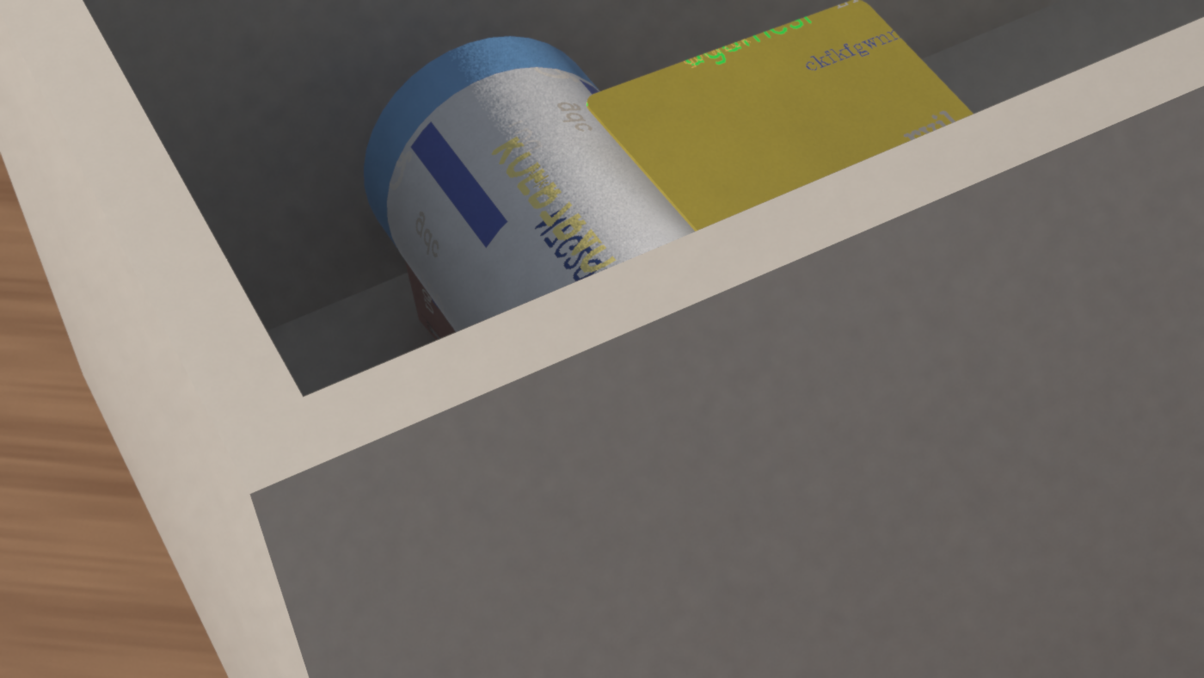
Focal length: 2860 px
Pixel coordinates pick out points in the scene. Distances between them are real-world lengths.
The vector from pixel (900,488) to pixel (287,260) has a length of 0.28 m.
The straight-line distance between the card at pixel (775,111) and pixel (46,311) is 0.23 m.
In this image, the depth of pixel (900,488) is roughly 0.49 m.
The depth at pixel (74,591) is 0.70 m.
